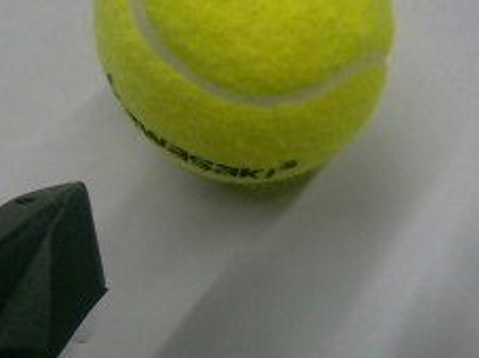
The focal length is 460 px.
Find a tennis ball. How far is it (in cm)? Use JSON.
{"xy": [241, 55], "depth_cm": 7.9}
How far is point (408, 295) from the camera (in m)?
0.119
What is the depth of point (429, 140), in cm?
13.9
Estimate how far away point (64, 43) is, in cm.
14.8
